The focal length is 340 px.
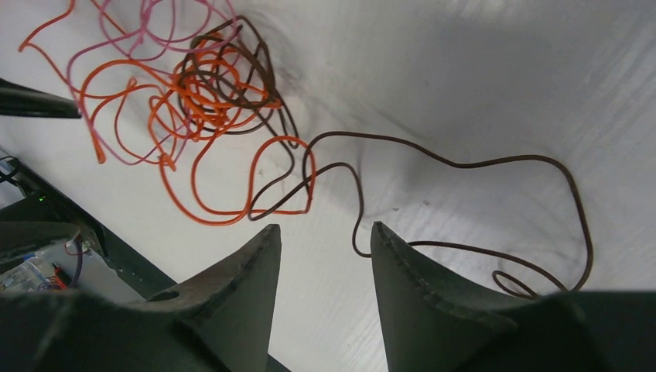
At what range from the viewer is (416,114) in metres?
0.136

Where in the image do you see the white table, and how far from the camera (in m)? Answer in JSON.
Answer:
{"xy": [480, 93], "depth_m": 0.120}

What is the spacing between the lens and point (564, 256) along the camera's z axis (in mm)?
134

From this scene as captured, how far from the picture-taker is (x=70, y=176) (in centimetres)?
39.2

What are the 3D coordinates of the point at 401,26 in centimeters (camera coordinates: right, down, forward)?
(2.7, -6.0, 12.2)

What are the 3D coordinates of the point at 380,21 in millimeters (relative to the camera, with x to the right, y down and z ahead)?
(19, -63, 125)

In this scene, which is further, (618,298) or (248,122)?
(248,122)

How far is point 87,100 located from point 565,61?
325mm

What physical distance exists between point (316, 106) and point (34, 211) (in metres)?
0.502

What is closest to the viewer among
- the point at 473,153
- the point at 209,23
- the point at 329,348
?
the point at 473,153

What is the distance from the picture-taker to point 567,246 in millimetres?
131

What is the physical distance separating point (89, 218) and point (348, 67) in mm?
452

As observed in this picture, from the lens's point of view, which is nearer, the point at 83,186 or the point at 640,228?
the point at 640,228

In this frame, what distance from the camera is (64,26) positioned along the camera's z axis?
236 millimetres

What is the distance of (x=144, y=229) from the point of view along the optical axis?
352mm

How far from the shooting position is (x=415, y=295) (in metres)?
0.073

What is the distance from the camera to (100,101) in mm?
264
